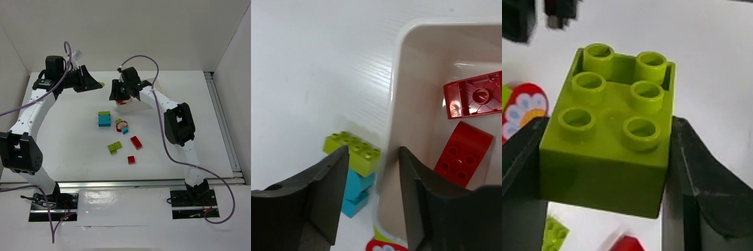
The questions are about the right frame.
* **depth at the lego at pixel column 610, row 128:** 12.5 centimetres
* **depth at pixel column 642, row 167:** 11.7 centimetres
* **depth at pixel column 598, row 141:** 12.1 centimetres
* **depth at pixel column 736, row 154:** 64.3 centimetres
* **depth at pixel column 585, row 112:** 12.6 centimetres
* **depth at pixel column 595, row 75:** 13.8 centimetres
